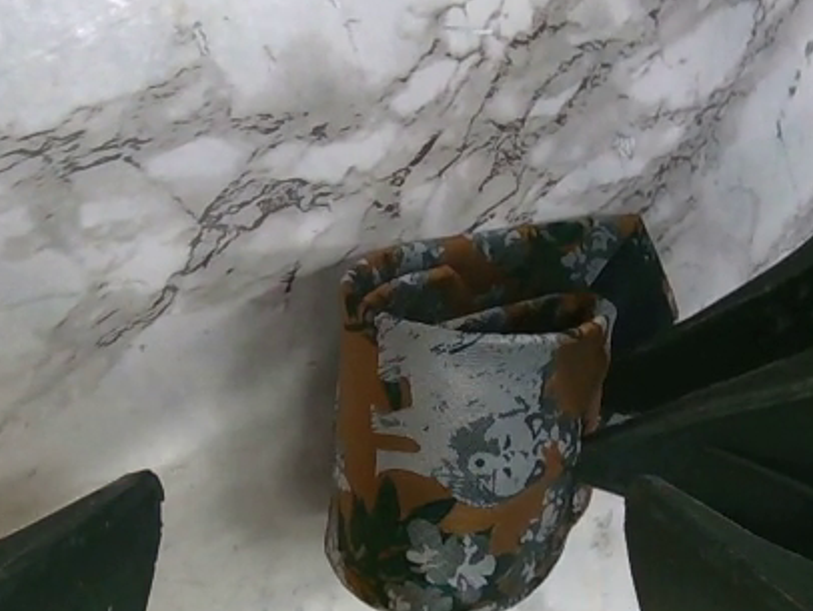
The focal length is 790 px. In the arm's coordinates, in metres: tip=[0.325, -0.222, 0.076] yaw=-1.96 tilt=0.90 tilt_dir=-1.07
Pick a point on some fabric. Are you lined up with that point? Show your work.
Fabric: at (475, 339)
Spot straight below the gripper: (246, 428)
Offset right in the image ≈ 0.026 m
Offset up in the image ≈ 0.027 m
Image right, in the arm's axes = (cos(yaw), sin(yaw)) = (cos(-1.96), sin(-1.96)) = (-0.379, -0.925)
Image up, in the arm's axes = (-sin(yaw), cos(yaw)) = (0.925, -0.379)
Move = offset right × image right + offset up × image up = 0.026 × (-0.379, -0.925) + 0.027 × (0.925, -0.379) = (0.015, -0.034) m
Goal = tip + move = (0.325, -0.222) + (0.015, -0.034) = (0.340, -0.256) m
Distance to move = √(0.015² + (-0.034)²) = 0.037 m
Lined up (within 0.02 m)? 0.037 ≥ 0.02, so no
